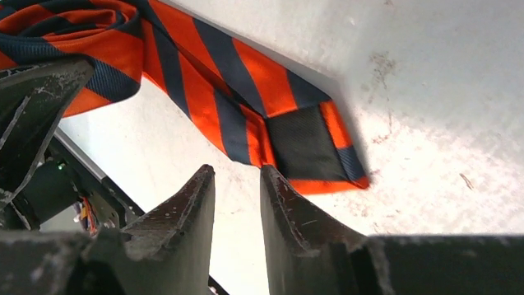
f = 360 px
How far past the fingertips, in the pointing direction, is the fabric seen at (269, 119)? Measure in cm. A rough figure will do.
4 centimeters.
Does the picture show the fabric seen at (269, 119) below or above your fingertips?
Above.
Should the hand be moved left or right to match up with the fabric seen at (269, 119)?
Right.
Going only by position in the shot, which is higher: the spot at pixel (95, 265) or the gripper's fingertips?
The gripper's fingertips.
